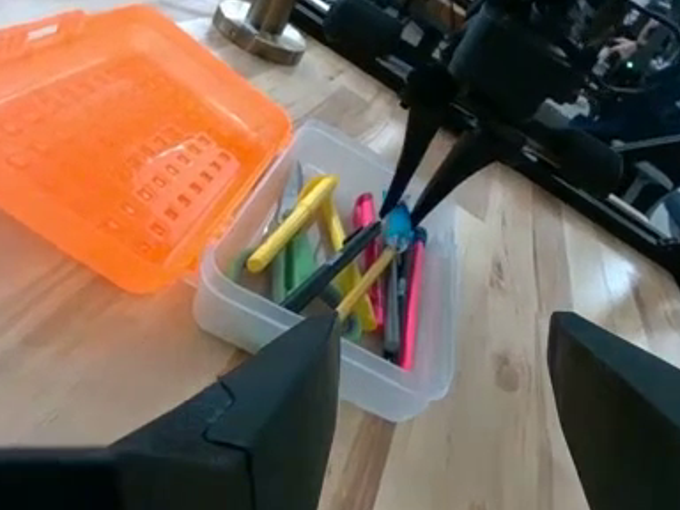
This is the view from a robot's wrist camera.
- Could you work out the distance between pixel (494,73) and pixel (135,339), in centimetres? Number only.
= 20.4
- Not the pixel distance, the real one: how far is pixel (46,48) from pixel (82,32), in centimetres? Number only.
= 3.4
- Report the depth value at pixel (135,339). Measure in centimetres. Number only.
= 26.1
- how far pixel (179,312) from pixel (195,192)
Measure in centimetres. Number only.
= 9.4
